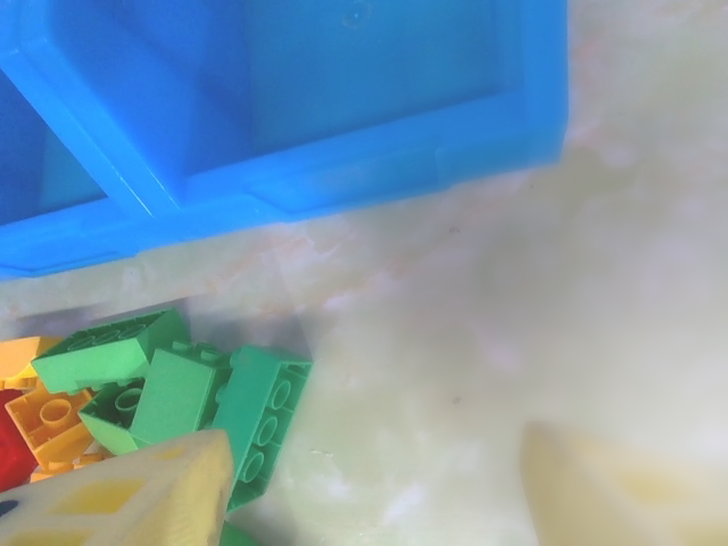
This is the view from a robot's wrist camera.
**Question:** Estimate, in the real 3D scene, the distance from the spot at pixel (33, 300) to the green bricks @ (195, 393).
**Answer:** 159 mm

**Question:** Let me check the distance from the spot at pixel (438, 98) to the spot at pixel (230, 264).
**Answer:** 130 mm

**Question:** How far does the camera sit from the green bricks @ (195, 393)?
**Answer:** 182 mm

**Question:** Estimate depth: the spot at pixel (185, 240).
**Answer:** 206 mm

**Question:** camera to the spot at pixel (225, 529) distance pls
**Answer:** 194 mm

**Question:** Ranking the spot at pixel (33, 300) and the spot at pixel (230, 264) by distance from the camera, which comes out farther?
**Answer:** the spot at pixel (33, 300)

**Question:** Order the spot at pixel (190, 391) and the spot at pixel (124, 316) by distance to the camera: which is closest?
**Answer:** the spot at pixel (190, 391)

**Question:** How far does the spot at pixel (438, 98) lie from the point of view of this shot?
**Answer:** 205 mm

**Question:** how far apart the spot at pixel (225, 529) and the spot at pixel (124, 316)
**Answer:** 124 mm

